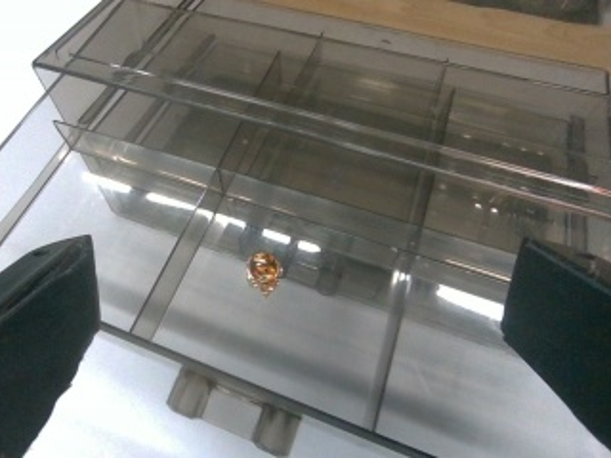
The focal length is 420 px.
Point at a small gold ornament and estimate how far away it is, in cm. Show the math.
Pixel: (264, 271)
Edges: (249, 261), (277, 281)
Size in the image = √((277 − 249)² + (281 − 261)²) = 34 px
Actual size ≈ 1.1 cm
Distance from the camera = focal length × actual size / size in the image = 420 × 1.1 / 34 = 13.6 cm
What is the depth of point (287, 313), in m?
0.211
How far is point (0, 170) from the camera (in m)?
0.149
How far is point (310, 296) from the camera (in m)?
0.216
